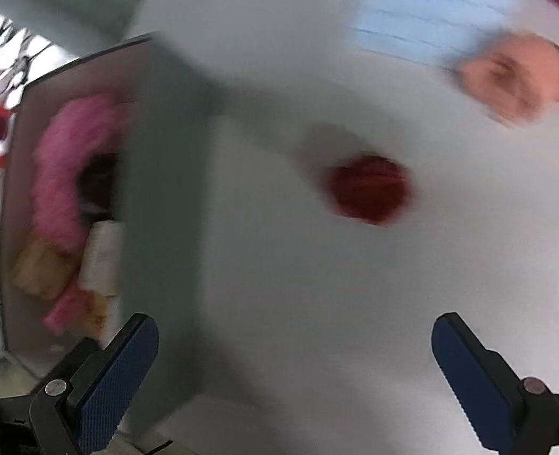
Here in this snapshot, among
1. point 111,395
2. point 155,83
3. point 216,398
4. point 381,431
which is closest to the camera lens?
point 111,395

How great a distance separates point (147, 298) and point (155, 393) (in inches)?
2.98

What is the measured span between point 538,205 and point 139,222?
0.272 m

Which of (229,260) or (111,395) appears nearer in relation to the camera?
(111,395)

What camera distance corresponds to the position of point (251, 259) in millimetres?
252

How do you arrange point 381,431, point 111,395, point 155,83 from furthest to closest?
point 381,431 > point 155,83 > point 111,395

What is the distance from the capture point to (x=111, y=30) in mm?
655

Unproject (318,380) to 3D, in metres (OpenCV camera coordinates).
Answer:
(0.029, 0.118, 0.231)

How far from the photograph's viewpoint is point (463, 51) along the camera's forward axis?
0.186 m

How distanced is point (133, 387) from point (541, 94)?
0.834 feet

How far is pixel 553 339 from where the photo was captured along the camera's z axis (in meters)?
0.170

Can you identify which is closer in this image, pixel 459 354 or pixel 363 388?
pixel 459 354

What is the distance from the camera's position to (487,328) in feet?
0.626

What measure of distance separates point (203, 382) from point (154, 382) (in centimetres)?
6.5

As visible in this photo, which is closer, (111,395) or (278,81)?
(111,395)

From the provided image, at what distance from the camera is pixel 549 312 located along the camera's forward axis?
6.81 inches

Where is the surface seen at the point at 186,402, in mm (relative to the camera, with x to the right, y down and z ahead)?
(-90, 165, 270)

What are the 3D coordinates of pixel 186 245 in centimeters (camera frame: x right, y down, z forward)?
(-7.1, 1.4, 24.5)

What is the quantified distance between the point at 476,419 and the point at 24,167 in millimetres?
392

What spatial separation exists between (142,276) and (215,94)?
16.1cm

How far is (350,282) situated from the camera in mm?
226

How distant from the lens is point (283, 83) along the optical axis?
247 mm

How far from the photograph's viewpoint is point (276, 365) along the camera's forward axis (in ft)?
0.796
